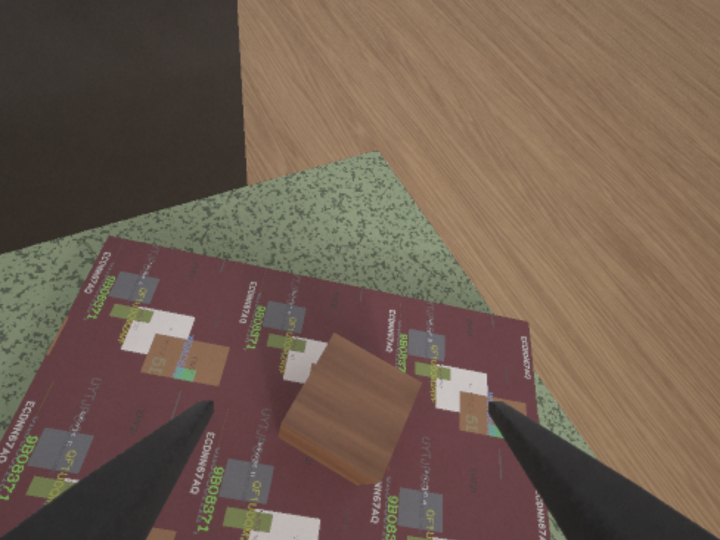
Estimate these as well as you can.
EE-frame delta to the book: left by 3.8 cm; down by 5.3 cm; forward by 2.4 cm
claw tip to the block distance: 1.7 cm
gripper line to the spot at [118, 422], vertical (wrist cam): down by 2.6 cm
gripper lateral delta to the spot at [397, 225]: right by 3.7 cm
the spot at [118, 422] L-R distance from jaws: left by 10.1 cm
